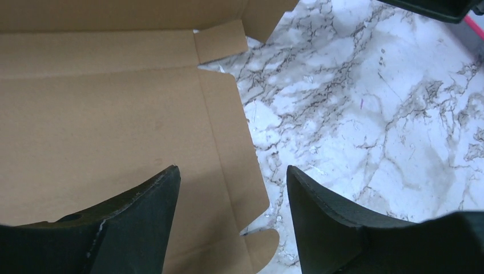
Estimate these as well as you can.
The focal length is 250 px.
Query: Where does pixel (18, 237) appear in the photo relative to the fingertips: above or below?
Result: below
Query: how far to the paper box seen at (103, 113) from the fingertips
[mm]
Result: 95
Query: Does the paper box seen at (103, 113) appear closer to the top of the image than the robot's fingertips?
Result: yes
